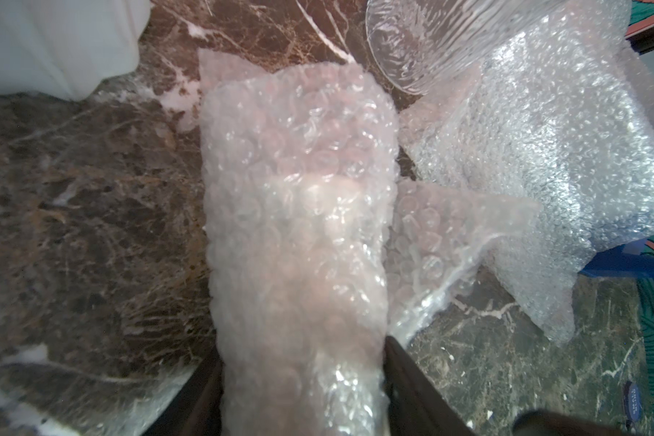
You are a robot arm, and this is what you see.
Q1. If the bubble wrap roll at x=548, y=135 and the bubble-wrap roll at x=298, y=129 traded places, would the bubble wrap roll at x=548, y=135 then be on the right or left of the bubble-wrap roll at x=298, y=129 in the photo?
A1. left

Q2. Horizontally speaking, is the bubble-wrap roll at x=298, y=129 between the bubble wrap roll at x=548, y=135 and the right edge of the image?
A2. no

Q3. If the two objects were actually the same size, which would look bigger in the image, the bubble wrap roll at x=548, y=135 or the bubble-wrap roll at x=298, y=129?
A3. the bubble-wrap roll

